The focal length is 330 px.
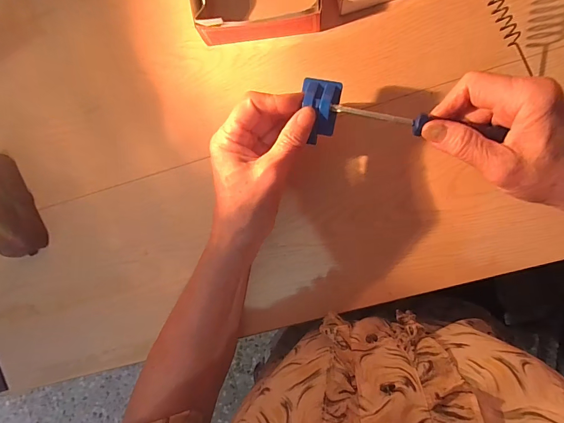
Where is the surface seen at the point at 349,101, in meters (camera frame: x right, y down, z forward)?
(0.067, -0.107, 0.339)

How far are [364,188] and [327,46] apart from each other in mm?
145

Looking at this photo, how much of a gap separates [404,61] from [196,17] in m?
0.20

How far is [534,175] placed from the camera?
0.23m

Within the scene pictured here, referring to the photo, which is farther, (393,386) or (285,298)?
(285,298)

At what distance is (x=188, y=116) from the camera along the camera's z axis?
1.184 ft

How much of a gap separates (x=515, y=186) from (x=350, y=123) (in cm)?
15.6

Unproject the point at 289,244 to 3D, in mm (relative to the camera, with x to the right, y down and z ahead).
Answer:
(8, 36, 349)

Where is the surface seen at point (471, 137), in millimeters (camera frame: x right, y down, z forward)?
(140, -53, 248)

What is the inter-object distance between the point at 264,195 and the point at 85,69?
26.7 centimetres

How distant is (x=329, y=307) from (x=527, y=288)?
3.309ft

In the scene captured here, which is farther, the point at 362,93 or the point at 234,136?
the point at 362,93

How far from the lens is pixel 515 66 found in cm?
31.6

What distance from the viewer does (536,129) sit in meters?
0.23

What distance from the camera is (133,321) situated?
364 mm

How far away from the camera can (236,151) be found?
0.29 m

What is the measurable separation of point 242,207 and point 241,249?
3.8 cm

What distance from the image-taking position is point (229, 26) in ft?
1.07

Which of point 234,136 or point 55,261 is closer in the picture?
point 234,136

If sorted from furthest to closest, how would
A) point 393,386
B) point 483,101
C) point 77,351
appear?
point 77,351 → point 483,101 → point 393,386

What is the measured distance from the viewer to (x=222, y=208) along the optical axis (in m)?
0.28

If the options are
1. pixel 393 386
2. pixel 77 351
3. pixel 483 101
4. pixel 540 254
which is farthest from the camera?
pixel 77 351

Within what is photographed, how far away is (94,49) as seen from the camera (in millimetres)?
385
